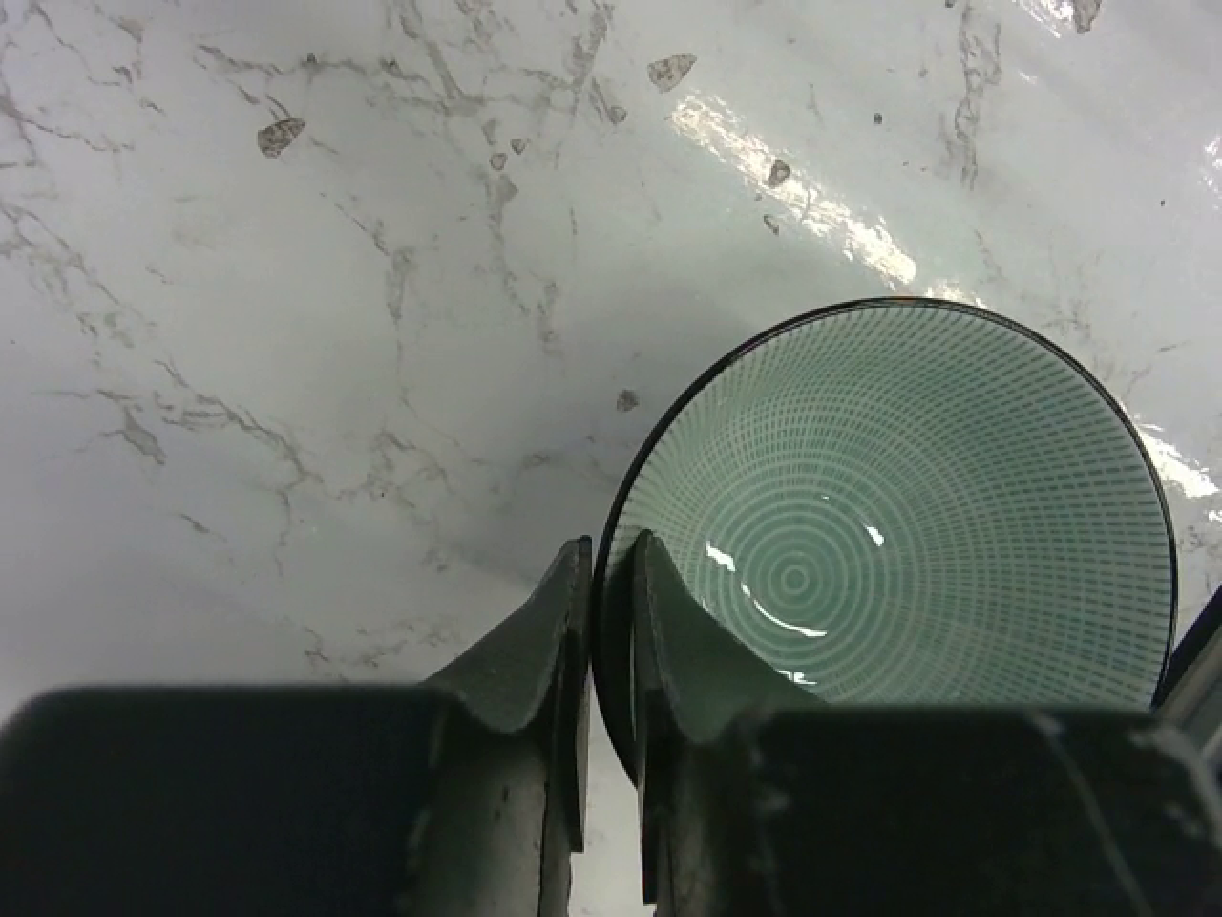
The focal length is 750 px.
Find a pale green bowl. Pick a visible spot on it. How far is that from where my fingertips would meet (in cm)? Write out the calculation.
Where the fingertips would meet: at (613, 554), depth ≈ 14.9 cm
Pale green bowl: at (898, 491), depth ≈ 16.7 cm
Forward = object depth − fingertip depth = 16.7 − 14.9 = 1.8 cm
Right of the fingertips ≈ 6.3 cm
Down from the fingertips ≈ -1.2 cm
Distance = √(forward² + right² + down²) = √(1.8² + 6.3² + (-1.2)²) = 6.7 cm
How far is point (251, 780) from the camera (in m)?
0.03
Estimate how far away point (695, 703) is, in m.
0.07
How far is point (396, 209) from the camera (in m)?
0.16
